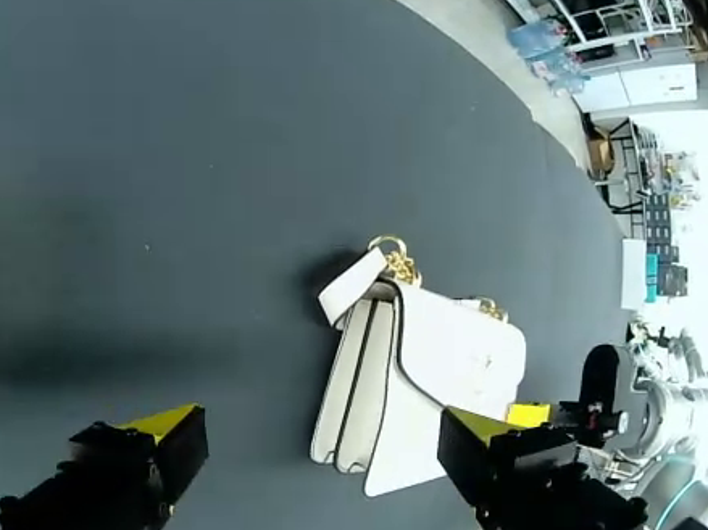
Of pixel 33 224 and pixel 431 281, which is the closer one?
pixel 33 224

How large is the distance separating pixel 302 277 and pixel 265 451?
122mm

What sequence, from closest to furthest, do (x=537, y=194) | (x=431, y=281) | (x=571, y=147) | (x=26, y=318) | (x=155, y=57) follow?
(x=26, y=318), (x=155, y=57), (x=431, y=281), (x=537, y=194), (x=571, y=147)

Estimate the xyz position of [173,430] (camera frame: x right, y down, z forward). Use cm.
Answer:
(-5.0, 4.6, 7.8)

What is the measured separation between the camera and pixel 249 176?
0.659ft

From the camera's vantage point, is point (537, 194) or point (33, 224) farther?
point (537, 194)

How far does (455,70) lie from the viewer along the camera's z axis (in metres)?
0.349

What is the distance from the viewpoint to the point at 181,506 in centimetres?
16.0

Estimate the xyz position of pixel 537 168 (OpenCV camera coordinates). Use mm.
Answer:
(298, -160, 480)

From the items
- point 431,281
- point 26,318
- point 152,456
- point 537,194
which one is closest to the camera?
point 152,456

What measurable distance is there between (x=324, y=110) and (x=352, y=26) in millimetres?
107

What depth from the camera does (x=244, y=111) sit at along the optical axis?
19.8 centimetres

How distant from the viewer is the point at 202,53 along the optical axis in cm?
17.9

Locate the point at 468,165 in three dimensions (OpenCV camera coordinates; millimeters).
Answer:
(125, -109, 346)

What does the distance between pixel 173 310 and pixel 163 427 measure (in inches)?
4.19

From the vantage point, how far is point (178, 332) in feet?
0.563

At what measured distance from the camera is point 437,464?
0.219 metres

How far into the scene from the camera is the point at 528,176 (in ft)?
1.475

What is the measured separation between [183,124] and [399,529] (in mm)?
414

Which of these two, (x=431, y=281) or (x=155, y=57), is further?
(x=431, y=281)

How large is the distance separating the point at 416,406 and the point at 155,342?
16.3 centimetres

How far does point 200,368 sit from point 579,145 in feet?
16.066

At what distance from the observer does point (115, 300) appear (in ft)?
0.493
